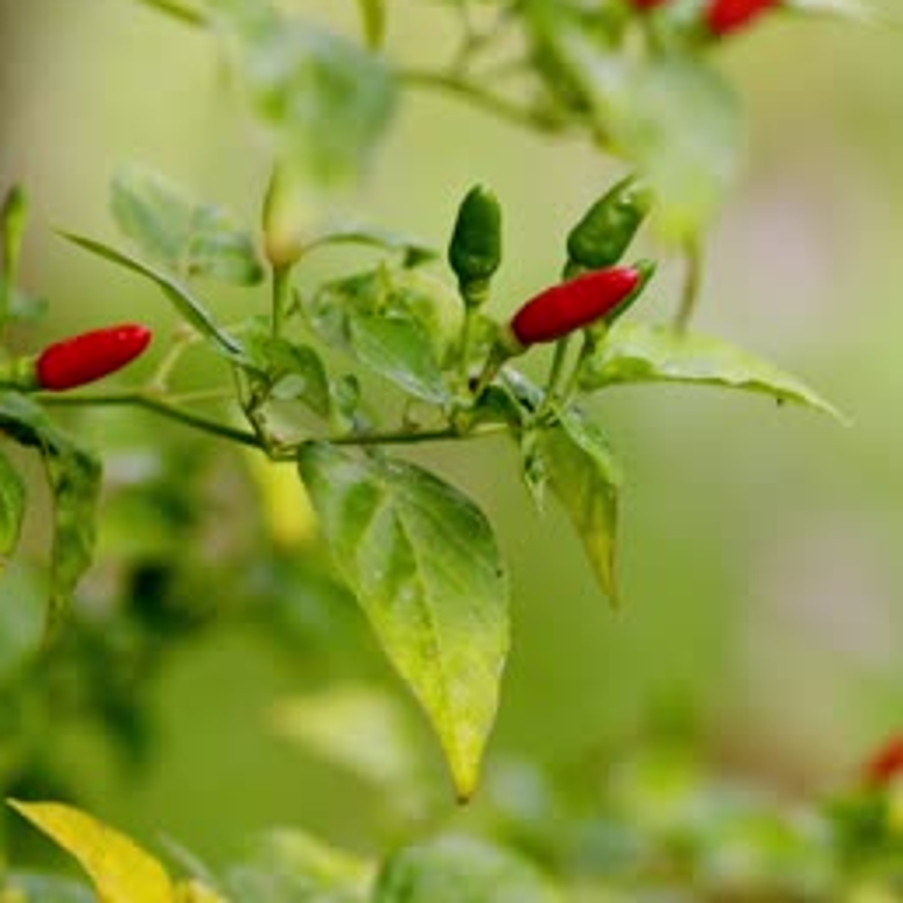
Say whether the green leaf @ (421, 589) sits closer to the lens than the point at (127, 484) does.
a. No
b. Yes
b.
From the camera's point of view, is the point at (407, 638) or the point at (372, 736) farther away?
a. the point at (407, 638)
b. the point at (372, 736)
b.
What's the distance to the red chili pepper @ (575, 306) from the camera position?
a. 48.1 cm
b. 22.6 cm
a.
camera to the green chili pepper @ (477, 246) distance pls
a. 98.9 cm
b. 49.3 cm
b.
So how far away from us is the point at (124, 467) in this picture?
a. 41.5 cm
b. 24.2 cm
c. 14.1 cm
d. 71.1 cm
d.
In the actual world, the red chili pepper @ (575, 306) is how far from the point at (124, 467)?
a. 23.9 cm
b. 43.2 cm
a.
